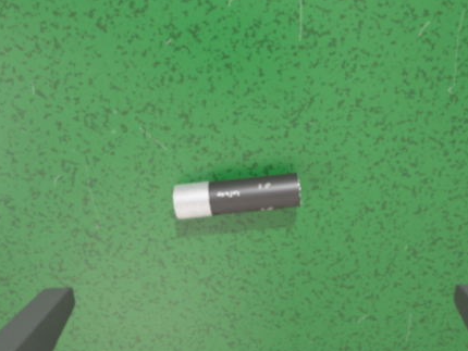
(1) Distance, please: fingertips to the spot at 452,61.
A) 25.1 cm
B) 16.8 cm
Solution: B
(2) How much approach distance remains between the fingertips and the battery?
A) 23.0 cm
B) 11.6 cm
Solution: B
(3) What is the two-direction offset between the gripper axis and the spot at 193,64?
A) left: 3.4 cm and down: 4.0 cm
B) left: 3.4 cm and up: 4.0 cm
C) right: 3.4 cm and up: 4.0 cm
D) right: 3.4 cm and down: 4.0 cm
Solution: B
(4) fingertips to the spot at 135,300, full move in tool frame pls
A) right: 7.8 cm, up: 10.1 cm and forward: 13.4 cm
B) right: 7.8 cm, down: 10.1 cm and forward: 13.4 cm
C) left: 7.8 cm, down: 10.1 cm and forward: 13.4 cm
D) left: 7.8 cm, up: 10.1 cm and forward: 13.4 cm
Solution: C
